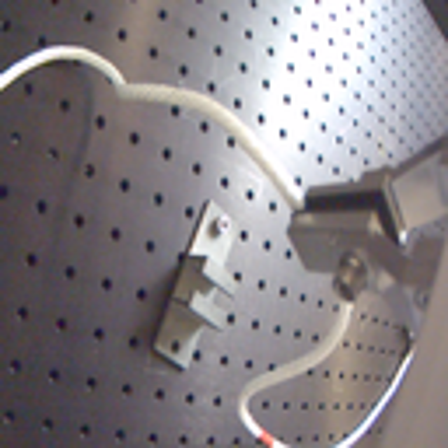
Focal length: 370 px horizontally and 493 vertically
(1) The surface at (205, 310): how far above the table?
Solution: 1.1 in.
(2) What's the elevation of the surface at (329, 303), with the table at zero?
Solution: 0.0 in.
